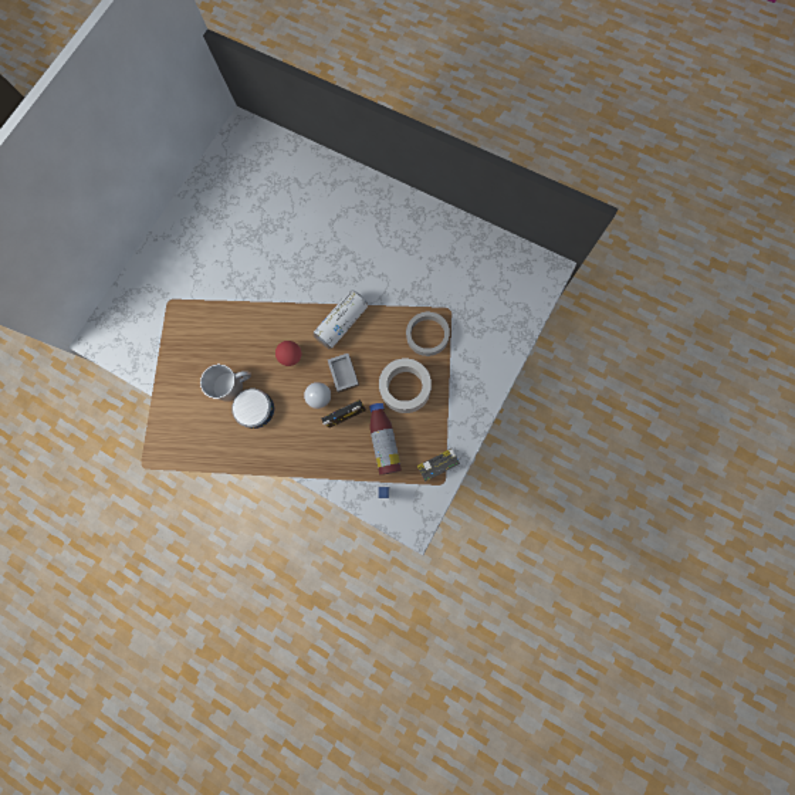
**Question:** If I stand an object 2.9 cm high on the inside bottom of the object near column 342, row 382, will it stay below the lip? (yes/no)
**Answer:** no

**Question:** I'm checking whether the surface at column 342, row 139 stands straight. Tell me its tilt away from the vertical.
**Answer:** about 0 deg

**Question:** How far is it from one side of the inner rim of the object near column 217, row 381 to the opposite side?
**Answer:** about 7.1 cm

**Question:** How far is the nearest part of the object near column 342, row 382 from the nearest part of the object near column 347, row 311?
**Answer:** about 2.1 cm

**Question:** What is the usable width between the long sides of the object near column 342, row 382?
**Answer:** about 3.6 cm

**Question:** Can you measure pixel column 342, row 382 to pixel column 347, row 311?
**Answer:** about 15.5 cm

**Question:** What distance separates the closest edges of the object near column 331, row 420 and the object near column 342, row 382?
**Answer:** about 4.5 cm

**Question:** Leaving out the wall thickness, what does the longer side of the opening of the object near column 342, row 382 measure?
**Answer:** about 6.2 cm

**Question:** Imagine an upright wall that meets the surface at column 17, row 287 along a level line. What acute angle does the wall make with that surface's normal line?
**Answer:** about 90 deg

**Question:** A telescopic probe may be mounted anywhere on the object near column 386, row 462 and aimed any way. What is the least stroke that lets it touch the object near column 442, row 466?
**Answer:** about 3.4 cm

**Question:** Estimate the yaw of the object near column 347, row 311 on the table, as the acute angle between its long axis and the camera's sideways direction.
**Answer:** about 51 deg

